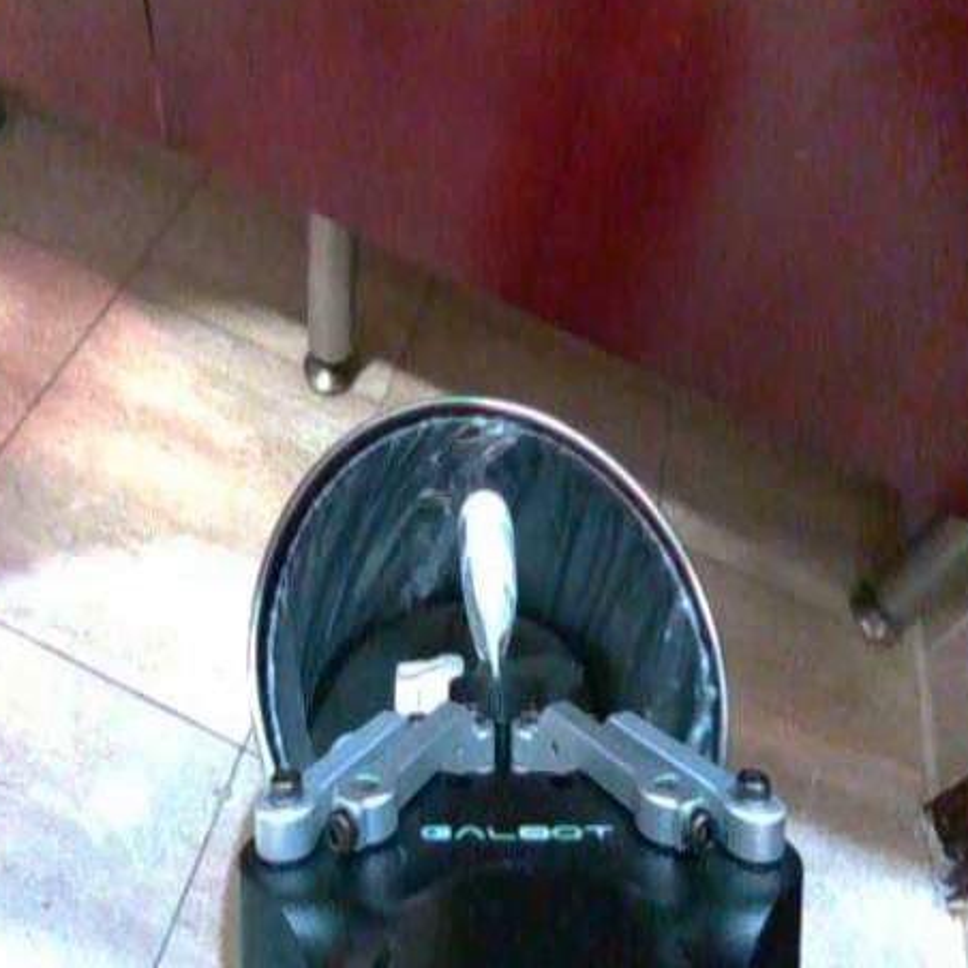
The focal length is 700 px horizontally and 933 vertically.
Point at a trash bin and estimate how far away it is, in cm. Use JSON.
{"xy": [440, 452], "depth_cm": 38.3}
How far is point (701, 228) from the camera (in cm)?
48.0
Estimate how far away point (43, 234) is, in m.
0.775
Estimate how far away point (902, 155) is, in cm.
41.6
